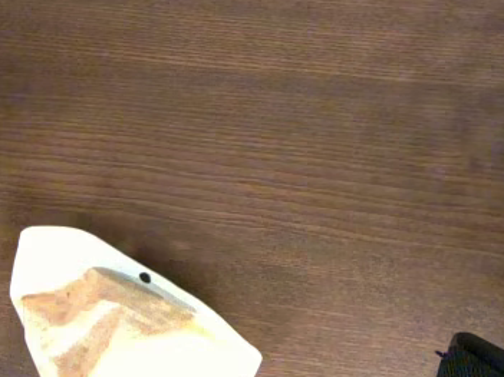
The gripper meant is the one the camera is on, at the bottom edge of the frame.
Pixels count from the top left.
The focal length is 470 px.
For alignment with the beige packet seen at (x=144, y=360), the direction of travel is left.
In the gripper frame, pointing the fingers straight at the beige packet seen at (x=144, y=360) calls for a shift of 3.6 centimetres left and 10.6 centimetres down.
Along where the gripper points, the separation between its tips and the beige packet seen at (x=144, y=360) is 10.5 centimetres.
